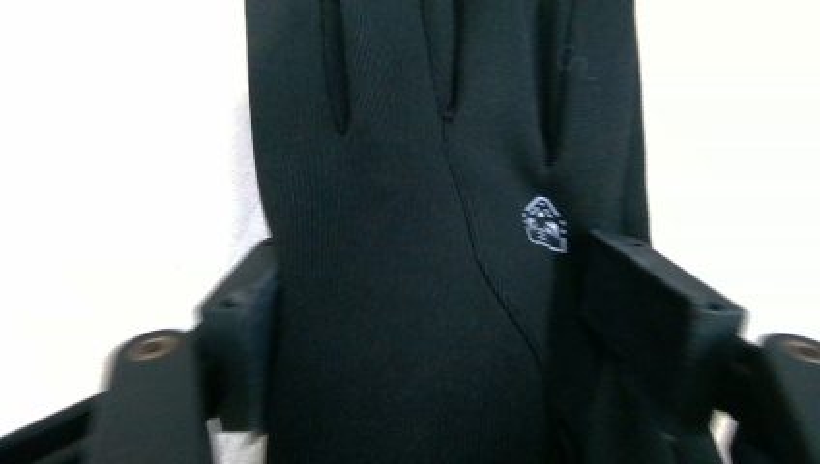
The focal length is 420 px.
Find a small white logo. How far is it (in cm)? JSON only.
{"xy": [546, 225], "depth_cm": 9.6}
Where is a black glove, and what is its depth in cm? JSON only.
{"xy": [436, 194], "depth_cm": 9.2}
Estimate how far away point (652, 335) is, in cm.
7.3
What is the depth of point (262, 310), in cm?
7.4
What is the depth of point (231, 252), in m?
0.110
